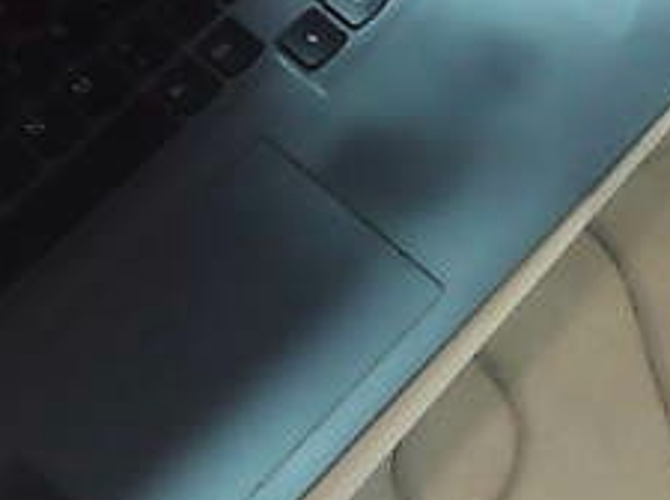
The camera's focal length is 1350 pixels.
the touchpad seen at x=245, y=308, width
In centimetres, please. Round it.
8 centimetres
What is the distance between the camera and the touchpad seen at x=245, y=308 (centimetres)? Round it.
40 centimetres
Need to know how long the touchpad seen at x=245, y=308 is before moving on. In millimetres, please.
119 millimetres
